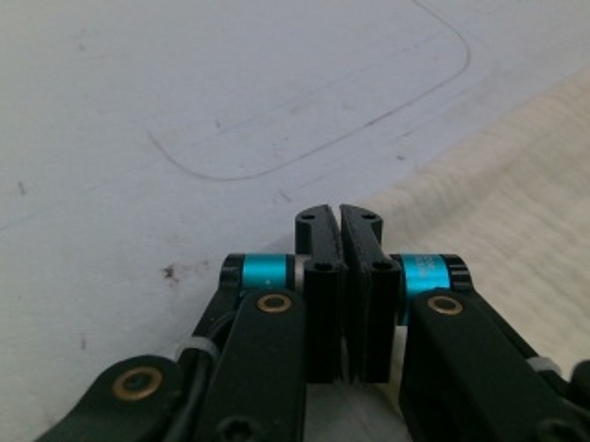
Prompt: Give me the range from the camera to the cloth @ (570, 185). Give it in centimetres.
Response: That's 14 centimetres.

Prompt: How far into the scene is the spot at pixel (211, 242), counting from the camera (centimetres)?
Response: I'd say 12 centimetres.

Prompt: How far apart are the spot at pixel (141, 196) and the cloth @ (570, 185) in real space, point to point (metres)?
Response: Close to 0.15 metres.

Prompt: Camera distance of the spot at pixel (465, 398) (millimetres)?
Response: That's 54 millimetres.

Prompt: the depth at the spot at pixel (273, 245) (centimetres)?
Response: Around 12 centimetres.

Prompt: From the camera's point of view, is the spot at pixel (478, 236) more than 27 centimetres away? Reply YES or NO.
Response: NO.

